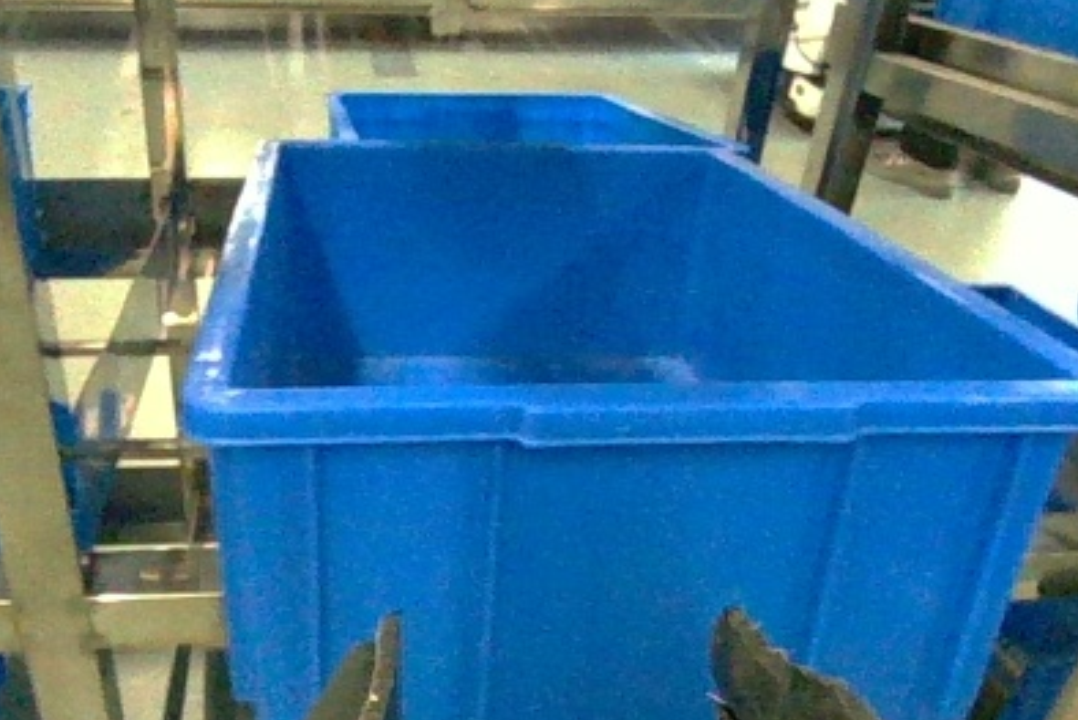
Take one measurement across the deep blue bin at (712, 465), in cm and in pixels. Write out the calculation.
Physical size ≈ 32.4 cm
Opposite edges: (211, 457), (1050, 471)
Size in pixels = √((1050 - 211)² + (471 - 457)²) = 839 px
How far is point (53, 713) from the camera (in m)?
0.604
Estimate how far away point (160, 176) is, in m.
1.184
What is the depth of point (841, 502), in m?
0.422
